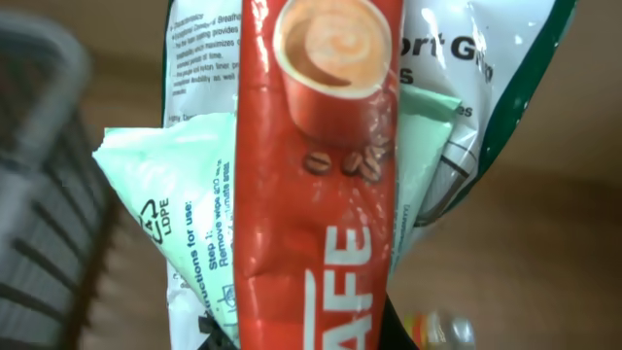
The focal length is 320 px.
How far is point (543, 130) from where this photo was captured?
71.5 cm

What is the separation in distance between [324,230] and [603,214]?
3.385ft

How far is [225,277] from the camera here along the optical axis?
2.61 inches

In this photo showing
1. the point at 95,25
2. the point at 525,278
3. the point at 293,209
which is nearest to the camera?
the point at 293,209

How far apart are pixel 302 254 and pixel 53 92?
324 millimetres

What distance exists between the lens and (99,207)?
1.596ft

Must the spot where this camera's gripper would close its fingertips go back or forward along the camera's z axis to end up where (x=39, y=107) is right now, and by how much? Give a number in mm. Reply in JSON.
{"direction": "forward", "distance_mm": 171}

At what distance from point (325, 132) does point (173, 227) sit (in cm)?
4.2

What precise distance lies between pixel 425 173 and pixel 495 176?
798 millimetres

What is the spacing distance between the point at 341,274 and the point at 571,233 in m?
0.902

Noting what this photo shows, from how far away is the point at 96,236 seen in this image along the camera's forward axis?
47.8cm

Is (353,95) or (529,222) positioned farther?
(529,222)

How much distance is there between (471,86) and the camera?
80mm

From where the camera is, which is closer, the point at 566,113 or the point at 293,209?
the point at 293,209

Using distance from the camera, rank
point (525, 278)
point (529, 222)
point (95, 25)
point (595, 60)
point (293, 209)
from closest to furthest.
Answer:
point (293, 209)
point (95, 25)
point (595, 60)
point (525, 278)
point (529, 222)

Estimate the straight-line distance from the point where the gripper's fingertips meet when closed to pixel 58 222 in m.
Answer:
0.394

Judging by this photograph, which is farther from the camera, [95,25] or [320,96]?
[95,25]

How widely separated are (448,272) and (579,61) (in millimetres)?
438

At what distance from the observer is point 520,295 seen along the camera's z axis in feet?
1.999

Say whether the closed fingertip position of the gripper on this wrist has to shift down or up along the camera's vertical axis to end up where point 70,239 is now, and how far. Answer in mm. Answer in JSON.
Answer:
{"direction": "down", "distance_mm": 48}

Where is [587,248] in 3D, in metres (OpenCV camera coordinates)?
(0.631, 0.166, 0.713)

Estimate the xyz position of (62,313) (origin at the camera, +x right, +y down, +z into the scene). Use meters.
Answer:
(-0.330, 0.182, 0.413)

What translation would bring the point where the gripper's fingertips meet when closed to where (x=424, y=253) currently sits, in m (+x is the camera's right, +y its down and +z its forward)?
(0.217, 0.115, 0.509)

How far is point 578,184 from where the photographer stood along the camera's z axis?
820 millimetres

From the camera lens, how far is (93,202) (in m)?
0.459

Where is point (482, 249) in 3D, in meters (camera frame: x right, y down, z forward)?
(0.350, 0.150, 0.641)

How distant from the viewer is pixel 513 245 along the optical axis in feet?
2.186
